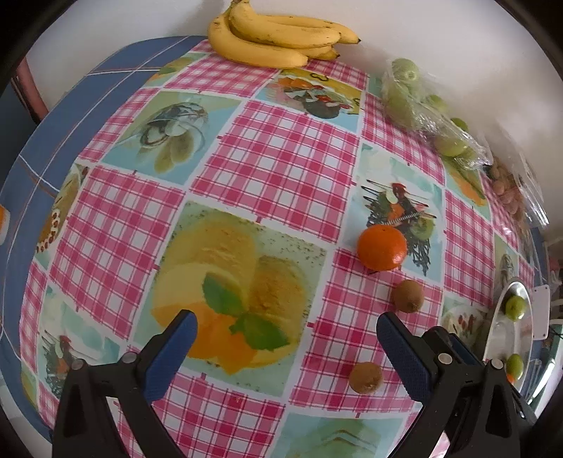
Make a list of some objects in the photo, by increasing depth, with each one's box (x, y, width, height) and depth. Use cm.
- brown kiwi: [349, 361, 34, 33], 11.8 cm
- orange tangerine: [357, 224, 50, 47], 13.6 cm
- brown kiwi: [391, 280, 33, 33], 13.9 cm
- green fruit: [409, 217, 26, 24], 18.2 cm
- green fruit: [384, 83, 31, 46], 19.0 cm
- green fruit: [434, 136, 34, 21], 20.2 cm
- green fruit: [424, 94, 24, 20], 21.2 cm

